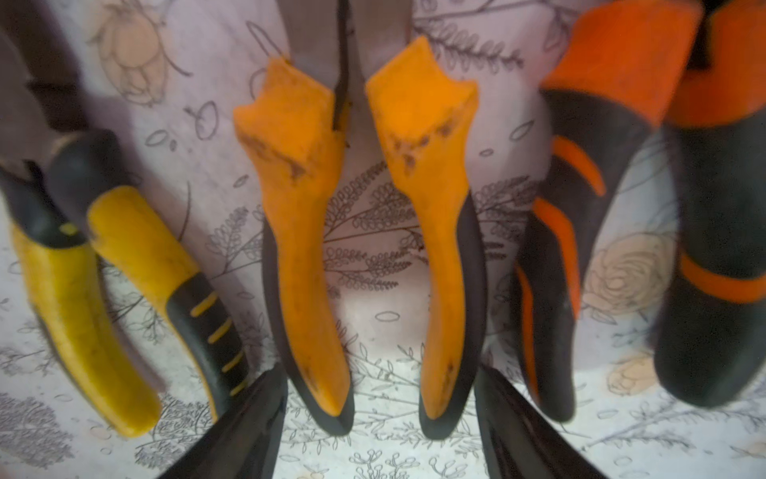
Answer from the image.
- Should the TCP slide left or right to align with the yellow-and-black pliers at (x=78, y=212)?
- Left
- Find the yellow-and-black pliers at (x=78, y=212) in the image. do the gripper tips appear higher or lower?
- Lower
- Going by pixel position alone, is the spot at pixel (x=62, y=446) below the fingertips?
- Yes
